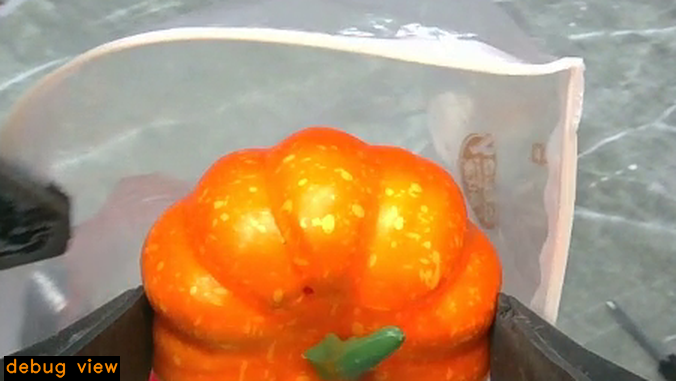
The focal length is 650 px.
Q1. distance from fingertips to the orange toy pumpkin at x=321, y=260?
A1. My estimate: 0.028 metres.

